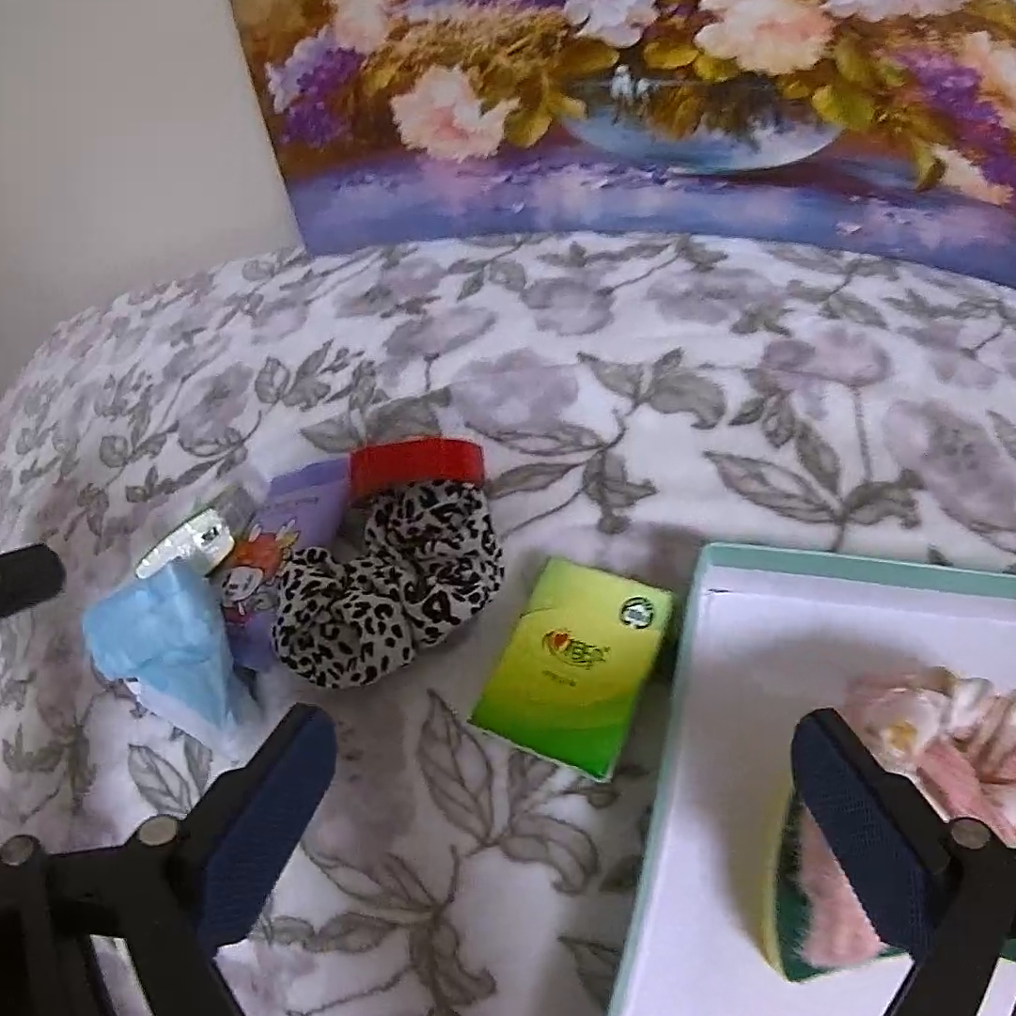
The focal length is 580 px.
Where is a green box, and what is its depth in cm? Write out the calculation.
Location: (575, 666)
Edge pixels: (537, 755), (610, 573)
Size in pixels = √((610 − 537)² + (755 − 573)²) = 196 px
True size ≈ 6.3 cm
Depth = focal length × true size ÷ size in pixels = 580 × 6.3 ÷ 196 = 18.6 cm
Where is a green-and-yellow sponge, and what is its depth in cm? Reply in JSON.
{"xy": [787, 893], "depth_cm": 12.4}
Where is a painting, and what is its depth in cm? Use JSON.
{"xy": [669, 60], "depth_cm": 24.1}
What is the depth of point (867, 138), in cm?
24.3
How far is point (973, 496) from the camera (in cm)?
20.6
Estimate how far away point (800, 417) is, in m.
0.239
